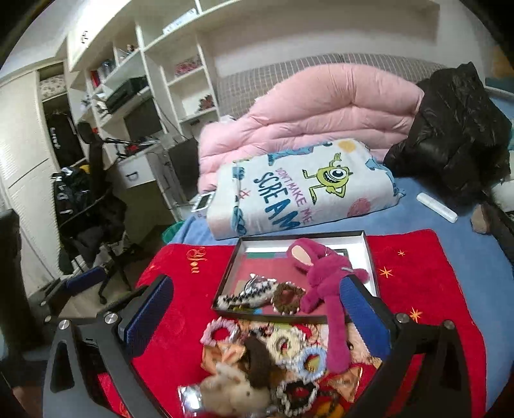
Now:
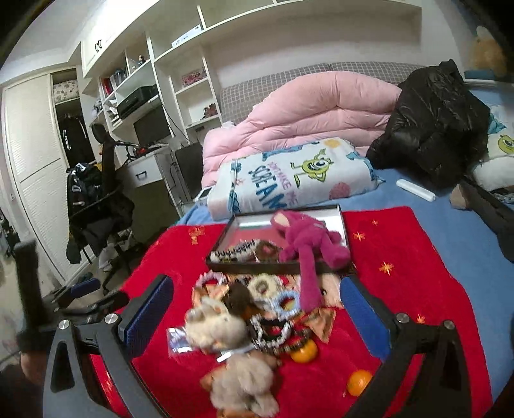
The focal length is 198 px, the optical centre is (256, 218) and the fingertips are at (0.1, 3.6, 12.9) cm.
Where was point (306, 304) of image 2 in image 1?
[334, 367]
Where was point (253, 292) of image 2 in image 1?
[274, 353]
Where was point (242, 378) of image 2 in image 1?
out of view
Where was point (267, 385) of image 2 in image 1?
out of view
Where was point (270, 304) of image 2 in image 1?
[294, 366]
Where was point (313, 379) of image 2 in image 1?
out of view
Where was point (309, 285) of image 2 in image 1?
[337, 345]
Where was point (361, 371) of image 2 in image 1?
out of view
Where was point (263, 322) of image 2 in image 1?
[287, 389]
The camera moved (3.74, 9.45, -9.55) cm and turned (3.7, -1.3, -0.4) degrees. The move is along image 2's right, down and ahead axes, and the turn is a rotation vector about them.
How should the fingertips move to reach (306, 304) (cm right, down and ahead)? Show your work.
Match in image 1: (334, 367)
Lens distortion: too large to triangulate
Depth by eye ≈ 29.2 cm
Right of the camera ≈ 8.1 cm
Down from the camera ≈ 14.0 cm
From the fingertips = (right, down, depth) − fingertips = (8.1, 14.0, 29.2) − (0.1, 3.6, 12.9) = (8.0, 10.4, 16.3) cm
Between the fingers? no
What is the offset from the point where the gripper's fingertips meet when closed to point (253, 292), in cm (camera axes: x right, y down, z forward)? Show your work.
Match in image 1: (274, 353)
Lens distortion: too large to triangulate
Depth by eye ≈ 33.5 cm
Right of the camera ≈ -0.5 cm
Down from the camera ≈ 13.2 cm
From the fingertips = (right, down, depth) − fingertips = (-0.5, 13.2, 33.5) − (0.1, 3.6, 12.9) = (-0.6, 9.6, 20.6) cm
Between the fingers? no
